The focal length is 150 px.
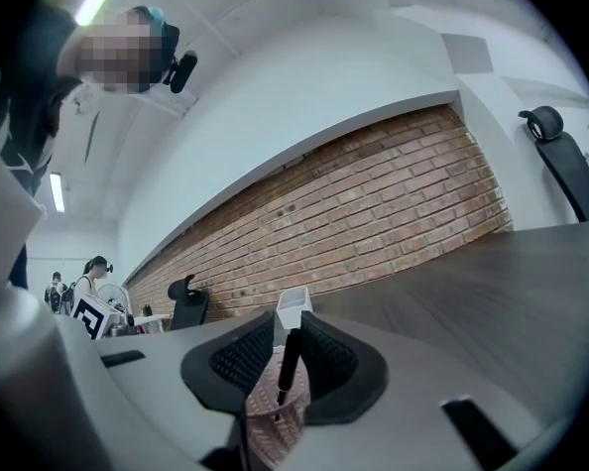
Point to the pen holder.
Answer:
[273,419]

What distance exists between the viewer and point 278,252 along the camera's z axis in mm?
777

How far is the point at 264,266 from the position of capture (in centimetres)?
80.5

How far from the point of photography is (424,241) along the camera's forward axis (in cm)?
52.2

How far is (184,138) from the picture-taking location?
1.086 metres

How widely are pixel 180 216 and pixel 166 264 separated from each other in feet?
2.504

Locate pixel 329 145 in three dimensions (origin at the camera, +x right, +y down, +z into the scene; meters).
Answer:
(0.186, -0.471, 0.708)

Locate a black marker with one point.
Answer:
(288, 364)

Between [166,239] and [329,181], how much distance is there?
1.419 metres

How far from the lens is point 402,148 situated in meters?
0.573

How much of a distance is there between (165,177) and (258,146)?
47.47 inches

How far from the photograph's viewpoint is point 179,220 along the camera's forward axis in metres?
0.968

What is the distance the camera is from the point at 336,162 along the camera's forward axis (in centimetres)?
69.1

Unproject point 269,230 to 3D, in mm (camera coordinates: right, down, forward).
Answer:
(-138, -27, 807)

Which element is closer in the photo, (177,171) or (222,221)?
(222,221)

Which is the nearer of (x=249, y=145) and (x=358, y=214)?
(x=358, y=214)

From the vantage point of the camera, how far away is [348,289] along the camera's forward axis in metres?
0.603

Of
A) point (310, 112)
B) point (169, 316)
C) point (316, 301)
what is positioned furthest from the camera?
point (169, 316)

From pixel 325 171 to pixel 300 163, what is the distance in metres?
0.149
